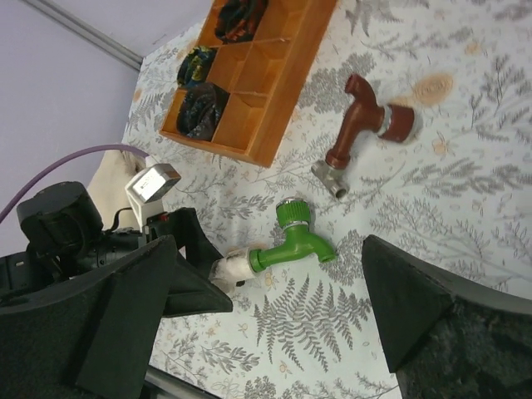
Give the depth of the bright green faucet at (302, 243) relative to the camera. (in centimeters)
It's 35.9 cm away.
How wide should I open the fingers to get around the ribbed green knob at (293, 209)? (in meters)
Best guess: 0.038 m.
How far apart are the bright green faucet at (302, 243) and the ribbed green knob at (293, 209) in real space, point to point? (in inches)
It comes to 1.6 in.
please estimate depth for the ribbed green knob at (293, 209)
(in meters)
Depth: 0.374 m.
